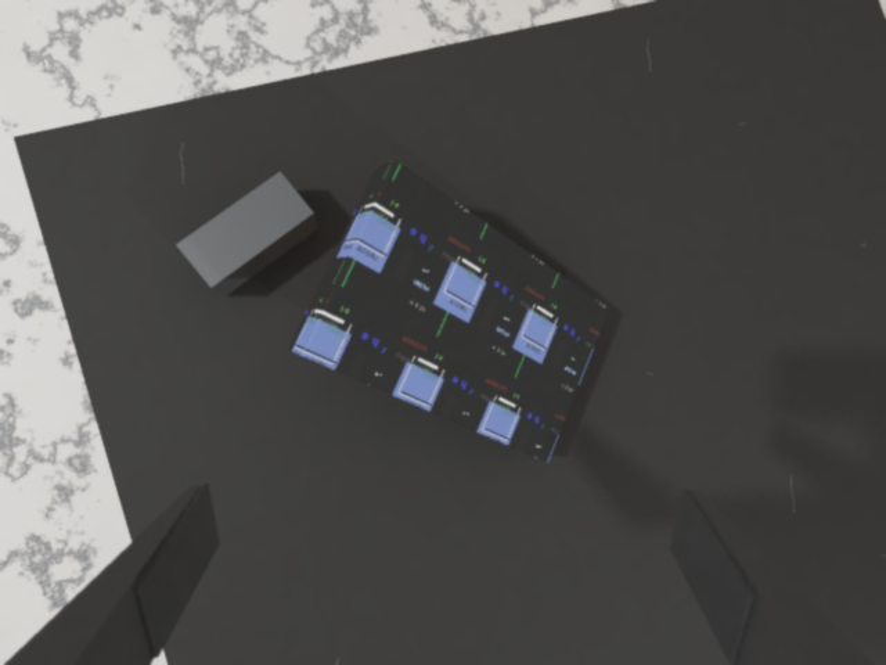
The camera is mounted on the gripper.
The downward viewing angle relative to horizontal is 80 degrees.
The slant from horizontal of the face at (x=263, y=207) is 0 degrees.
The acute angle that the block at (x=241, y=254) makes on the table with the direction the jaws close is 40 degrees.
